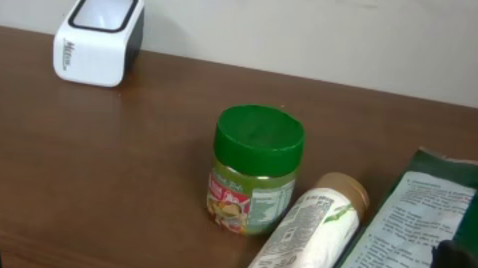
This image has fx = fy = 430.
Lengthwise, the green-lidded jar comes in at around ten centimetres.
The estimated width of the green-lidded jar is six centimetres.
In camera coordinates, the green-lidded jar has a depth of thirty-one centimetres.
